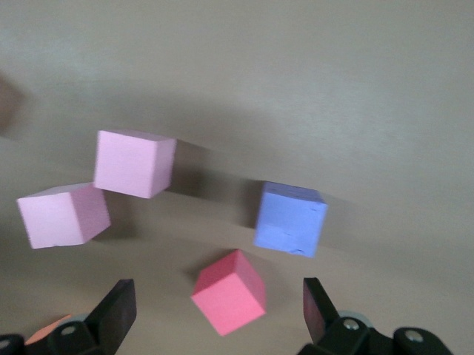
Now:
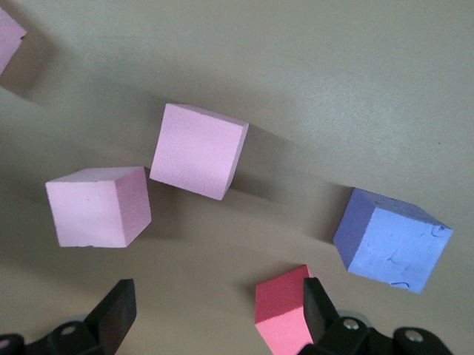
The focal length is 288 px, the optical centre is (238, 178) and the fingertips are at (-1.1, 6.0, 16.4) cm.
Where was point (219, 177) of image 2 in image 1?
[145, 181]
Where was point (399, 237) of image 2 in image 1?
[288, 214]
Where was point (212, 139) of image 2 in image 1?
[136, 153]
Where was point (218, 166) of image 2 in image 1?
[142, 172]
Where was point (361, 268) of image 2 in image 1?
[265, 241]
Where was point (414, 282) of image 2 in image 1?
[306, 248]
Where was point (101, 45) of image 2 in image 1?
[57, 90]
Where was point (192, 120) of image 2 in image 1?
[119, 140]
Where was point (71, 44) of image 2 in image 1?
[34, 91]
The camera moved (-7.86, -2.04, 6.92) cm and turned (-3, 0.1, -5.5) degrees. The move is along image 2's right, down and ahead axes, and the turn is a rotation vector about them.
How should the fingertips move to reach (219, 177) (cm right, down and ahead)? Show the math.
In image 1: (145, 181)
Lens distortion: small
Without the rotation = (145, 181) rotated by (3, -0.1, 5.5) degrees = (145, 157)
Disparity in x = 145 - 219 = -74 px
Pixels from centre = 145 - 238 = -93 px
Depth = (focal length × move right - pixels from centre × move ahead) / disparity = (288 × (-7.86) - (-93) × 6.92) / (-74) = (-2263.68 - (-643.56)) / (-74) = -1620.12 / (-74) = 21.9 cm
Right of the camera = (x - centre x) × depth / focal length = (219 - 238) × 21.9 / 288 = -1.4 cm
Down from the camera = (y - centre y) × depth / focal length = (177 - 178) × 21.9 / 288 = -0.1 cm
Offset = (right, down, depth) - fingertips = (-1.4, -0.1, 21.9) - (-1.1, 6.0, 16.4) = (-0.3, -6.1, 5.5) cm
Is that point where the fingertips would close? no
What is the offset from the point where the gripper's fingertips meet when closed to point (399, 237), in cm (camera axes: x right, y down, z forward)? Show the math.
In image 1: (288, 214)
Lens distortion: small
Without the rotation = (288, 214) rotated by (3, -0.1, 5.5) degrees = (284, 203)
Disparity in x = 284 - 399 = -115 px
Pixels from centre = 284 - 238 = 46 px
Depth = (focal length × move right - pixels from centre × move ahead) / disparity = (288 × (-7.86) - 46 × 6.92) / (-115) = (-2263.68 - 318.32) / (-115) = -2582 / (-115) = 22.5 cm
Right of the camera ≈ 12.8 cm
Down from the camera ≈ 4.6 cm
Offset = (right, down, depth) - fingertips = (12.8, 4.6, 22.5) - (-1.1, 6.0, 16.4) = (13.9, -1.4, 6.1) cm
Is that point where the fingertips would close? no
